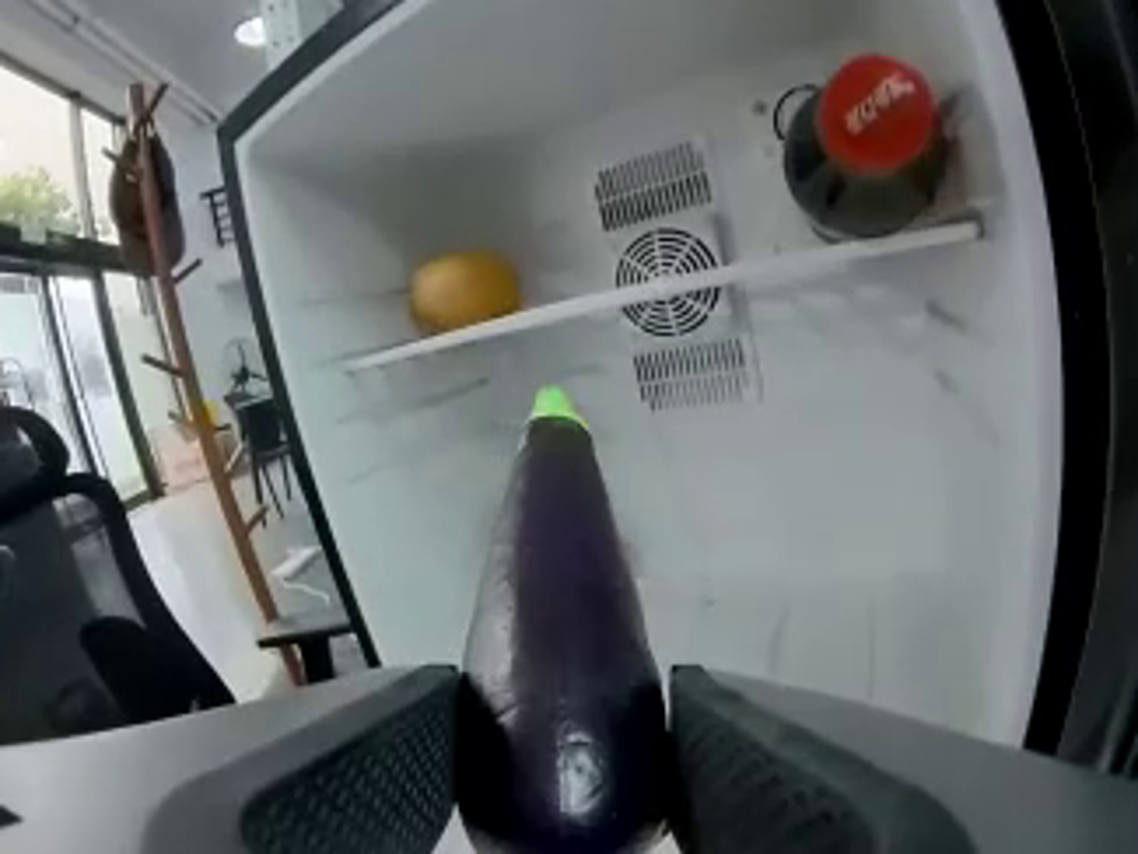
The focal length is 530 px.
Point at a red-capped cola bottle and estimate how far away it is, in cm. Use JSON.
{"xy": [870, 148], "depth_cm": 11.7}
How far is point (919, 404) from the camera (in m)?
0.33
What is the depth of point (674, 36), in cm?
27.0
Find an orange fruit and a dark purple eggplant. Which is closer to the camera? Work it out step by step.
Orange fruit: pixel (463, 292), depth: about 35.8 cm
Dark purple eggplant: pixel (565, 631), depth: about 10.8 cm
Compare the depths: 10.8 < 35.8
Answer: dark purple eggplant
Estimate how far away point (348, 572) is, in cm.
33.4
